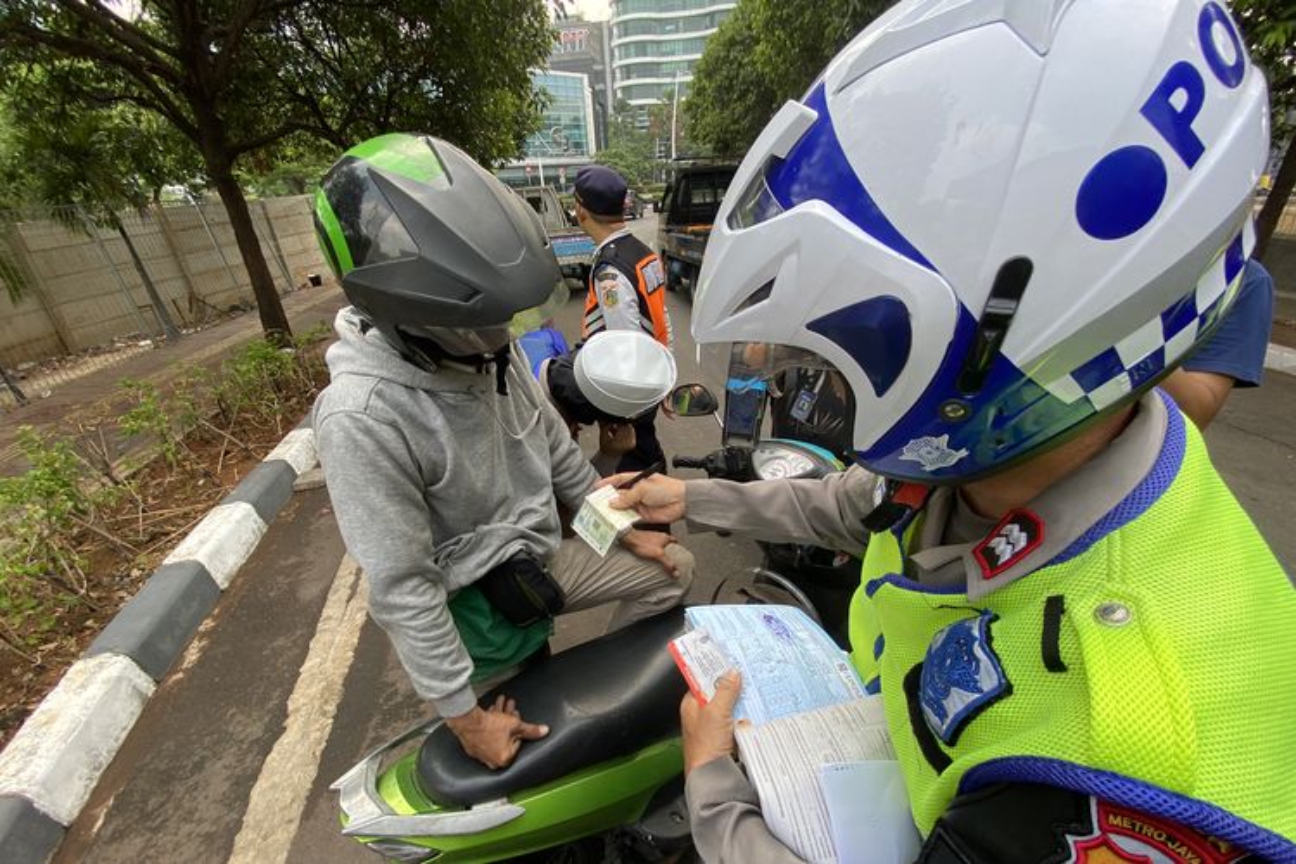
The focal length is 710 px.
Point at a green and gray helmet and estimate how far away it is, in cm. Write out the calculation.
Position in the image: (432, 244)
Edges: (329, 170), (531, 308)
Apparent span = √((531 - 329)² + (308 - 170)²) = 245 px
True span ≈ 37.5 cm
Depth = focal length · true span / apparent span = 710 · 37.5 / 245 = 108.7 cm
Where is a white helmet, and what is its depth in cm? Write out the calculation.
Position in the image: (624, 372)
Edges: (574, 368), (674, 375)
Apparent span = √((674 - 574)² + (375 - 368)²) = 100 px
True span ≈ 22.7 cm
Depth = focal length · true span / apparent span = 710 · 22.7 / 100 = 161.2 cm
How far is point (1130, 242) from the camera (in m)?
0.767
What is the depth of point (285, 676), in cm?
223.2
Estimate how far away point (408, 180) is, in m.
1.084
